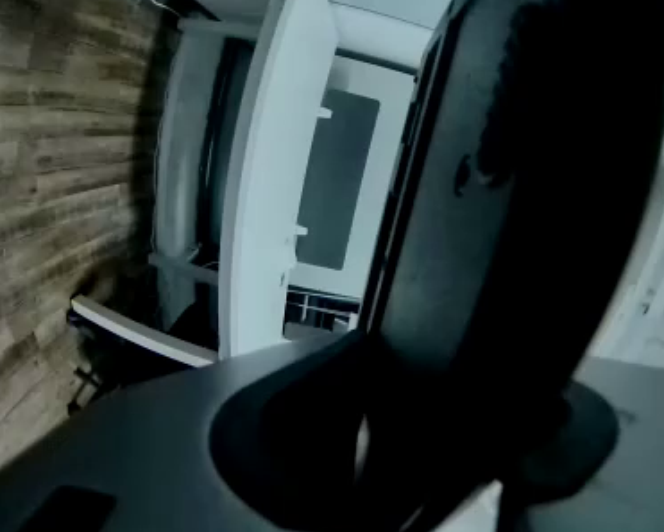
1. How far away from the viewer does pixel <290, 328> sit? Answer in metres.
1.50 m
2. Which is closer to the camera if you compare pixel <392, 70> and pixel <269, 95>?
Pixel <269, 95>
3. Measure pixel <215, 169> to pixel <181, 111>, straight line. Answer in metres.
0.34 m
